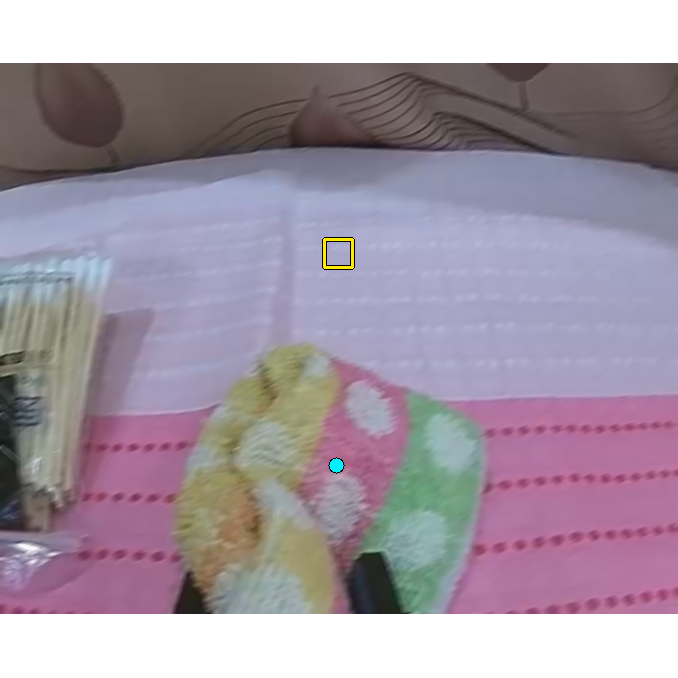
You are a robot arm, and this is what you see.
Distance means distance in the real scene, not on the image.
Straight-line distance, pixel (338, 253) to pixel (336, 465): 14.8 centimeters.
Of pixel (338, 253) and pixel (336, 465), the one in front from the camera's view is pixel (336, 465).
